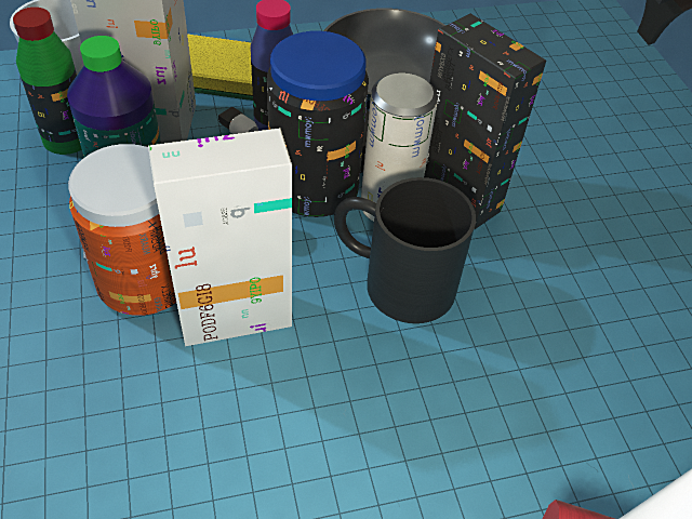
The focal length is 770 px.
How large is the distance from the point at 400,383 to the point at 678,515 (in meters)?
0.35

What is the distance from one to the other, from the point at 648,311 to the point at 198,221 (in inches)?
15.21

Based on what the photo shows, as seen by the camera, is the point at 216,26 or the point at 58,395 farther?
the point at 216,26

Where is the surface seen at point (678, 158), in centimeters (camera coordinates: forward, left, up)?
(77.5, -33.5, 10.2)

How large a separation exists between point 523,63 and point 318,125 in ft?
0.54

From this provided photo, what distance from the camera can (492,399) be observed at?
586mm

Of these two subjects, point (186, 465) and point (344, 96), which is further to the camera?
point (344, 96)

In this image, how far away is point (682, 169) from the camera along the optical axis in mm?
765

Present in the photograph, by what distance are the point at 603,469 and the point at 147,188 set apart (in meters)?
0.38

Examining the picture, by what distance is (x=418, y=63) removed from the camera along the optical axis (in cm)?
84.7

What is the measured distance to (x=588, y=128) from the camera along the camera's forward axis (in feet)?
2.62

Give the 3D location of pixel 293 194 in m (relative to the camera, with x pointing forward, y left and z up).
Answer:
(0.672, 0.046, 0.057)

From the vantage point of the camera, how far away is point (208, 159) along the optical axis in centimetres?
48.0

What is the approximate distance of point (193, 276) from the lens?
0.54 metres

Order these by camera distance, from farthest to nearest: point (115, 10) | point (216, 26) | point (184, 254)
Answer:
1. point (216, 26)
2. point (115, 10)
3. point (184, 254)

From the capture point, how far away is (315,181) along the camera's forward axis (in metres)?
0.65

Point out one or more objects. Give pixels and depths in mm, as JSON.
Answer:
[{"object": "can", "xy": [397, 132], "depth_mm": 605}, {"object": "jar", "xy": [319, 116], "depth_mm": 600}, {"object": "bottle", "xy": [47, 79], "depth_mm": 666}, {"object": "plug", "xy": [237, 121], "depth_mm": 747}]

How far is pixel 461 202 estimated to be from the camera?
599 millimetres
